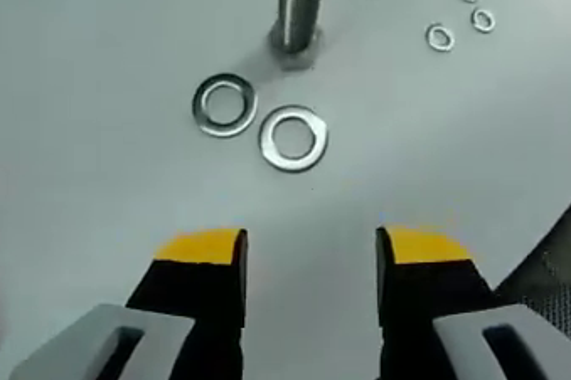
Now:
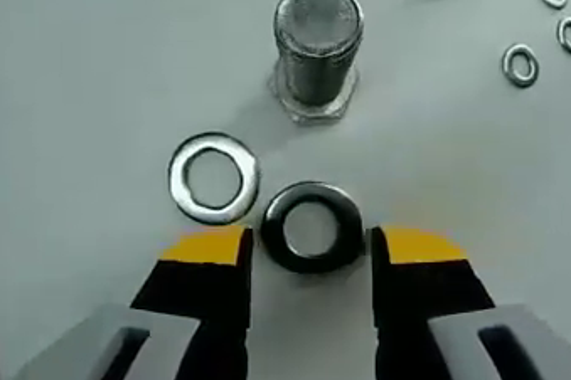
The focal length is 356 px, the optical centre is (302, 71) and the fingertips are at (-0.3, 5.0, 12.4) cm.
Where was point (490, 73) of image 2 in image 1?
[417, 42]
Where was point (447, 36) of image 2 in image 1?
[385, 17]
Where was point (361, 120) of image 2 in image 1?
[326, 67]
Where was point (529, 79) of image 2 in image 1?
[447, 48]
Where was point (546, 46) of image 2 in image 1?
[461, 27]
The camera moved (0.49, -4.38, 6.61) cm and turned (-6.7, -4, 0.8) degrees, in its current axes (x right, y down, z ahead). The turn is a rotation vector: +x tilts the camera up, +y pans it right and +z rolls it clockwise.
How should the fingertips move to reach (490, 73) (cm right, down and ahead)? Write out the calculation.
Match in image 1: (417, 42)
Lens distortion: significant, but it mostly cancels in the depth
Corrected for the turn = (417, 42) rotated by (6.7, 4, -0.8) degrees = (447, -4)
Disparity in y = -4 − 73 = -77 px
Pixels from centre = -4 − 71 = -75 px
Depth = (focal length × move down − pixels from centre × move ahead) ÷ disparity = (356 × (-4.38) − (-75) × 6.61) ÷ (-77) = (-1559.28 − (-495.75)) ÷ (-77) = -1063.53 ÷ (-77) = 13.8 cm
Right of the camera ≈ 8.1 cm
Down from the camera ≈ 0.1 cm
Offset = (right, down, depth) − fingertips = (8.1, 0.1, 13.8) − (-0.3, 5.0, 12.4) = (8.4, -4.9, 1.4) cm
Between the fingers? no
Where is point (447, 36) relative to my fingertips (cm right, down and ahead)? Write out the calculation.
Match in image 1: (385, 17)
Lens distortion: small
Corrected for the turn = (385, 17) rotated by (6.7, 4, -0.8) degrees = (413, -29)
Disparity in y = -29 − 36 = -65 px
Pixels from centre = -29 − 71 = -100 px
Depth = (focal length × move down − pixels from centre × move ahead) ÷ disparity = (356 × (-4.38) − (-100) × 6.61) ÷ (-65) = (-1559.28 − (-661)) ÷ (-65) = -898.28 ÷ (-65) = 13.8 cm
Right of the camera ≈ 6.0 cm
Down from the camera ≈ -1.5 cm
Offset = (right, down, depth) − fingertips = (6.0, -1.5, 13.8) − (-0.3, 5.0, 12.4) = (6.3, -6.5, 1.4) cm
Between the fingers? no
